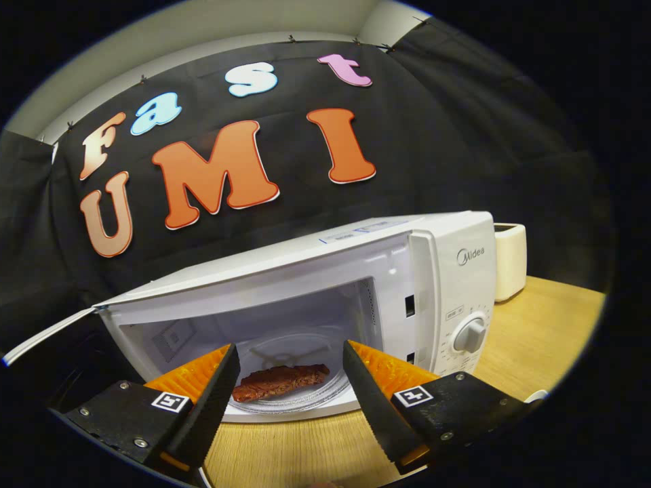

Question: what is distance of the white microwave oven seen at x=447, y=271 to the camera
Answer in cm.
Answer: About 14.0cm from the camera.

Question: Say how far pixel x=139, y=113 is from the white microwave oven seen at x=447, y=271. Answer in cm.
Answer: Just about 100.8cm.

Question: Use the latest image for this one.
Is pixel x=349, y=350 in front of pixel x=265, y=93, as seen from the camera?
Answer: Yes

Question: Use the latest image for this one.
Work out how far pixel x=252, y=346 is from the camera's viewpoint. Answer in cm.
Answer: It's about 34.2cm away.

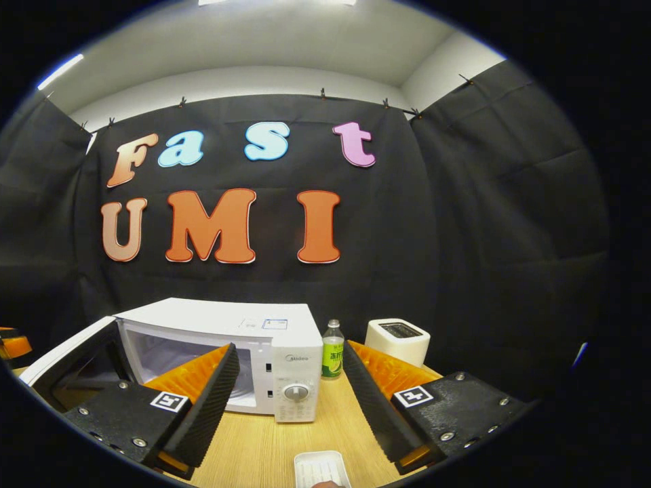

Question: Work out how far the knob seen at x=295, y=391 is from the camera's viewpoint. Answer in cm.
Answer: Roughly 26.5cm from the viewpoint.

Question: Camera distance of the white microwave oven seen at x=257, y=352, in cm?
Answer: The white microwave oven seen at x=257, y=352 sits about 27.8cm away.

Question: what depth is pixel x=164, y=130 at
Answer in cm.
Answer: I'd say 67.6cm.

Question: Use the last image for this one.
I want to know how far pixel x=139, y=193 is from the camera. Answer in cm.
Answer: Somewhere near 62.7cm.

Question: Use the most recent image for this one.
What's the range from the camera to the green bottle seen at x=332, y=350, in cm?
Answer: 48.0cm or so.

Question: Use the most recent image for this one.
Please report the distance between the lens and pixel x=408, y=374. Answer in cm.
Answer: Pixel x=408, y=374 sits about 9.4cm away.

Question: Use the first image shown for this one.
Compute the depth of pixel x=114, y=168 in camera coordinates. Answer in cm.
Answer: It's roughly 42.7cm from the lens.

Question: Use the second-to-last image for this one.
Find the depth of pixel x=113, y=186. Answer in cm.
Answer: Roughly 43.0cm from the viewpoint.

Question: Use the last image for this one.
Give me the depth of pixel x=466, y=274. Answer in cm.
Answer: The depth is 73.8cm.

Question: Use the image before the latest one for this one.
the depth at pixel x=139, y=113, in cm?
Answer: Pixel x=139, y=113 sits about 43.8cm away.

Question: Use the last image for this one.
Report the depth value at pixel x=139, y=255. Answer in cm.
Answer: I'd estimate 61.1cm.

